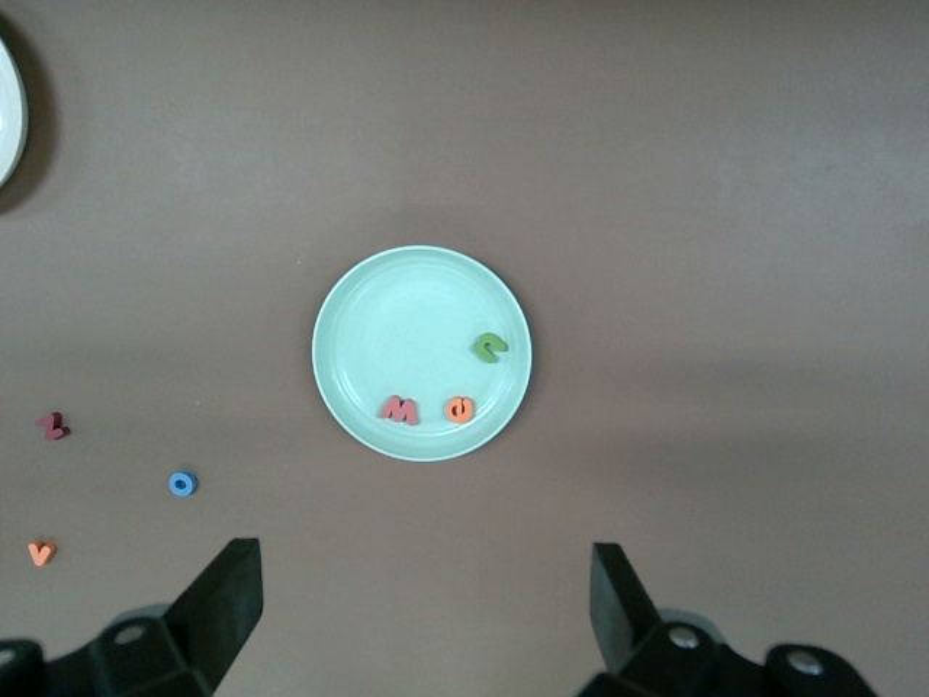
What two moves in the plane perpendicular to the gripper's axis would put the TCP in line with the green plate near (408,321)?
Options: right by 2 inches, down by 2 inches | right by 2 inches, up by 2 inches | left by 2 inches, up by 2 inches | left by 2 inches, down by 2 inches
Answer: left by 2 inches, up by 2 inches
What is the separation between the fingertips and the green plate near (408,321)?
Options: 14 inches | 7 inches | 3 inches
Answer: 14 inches
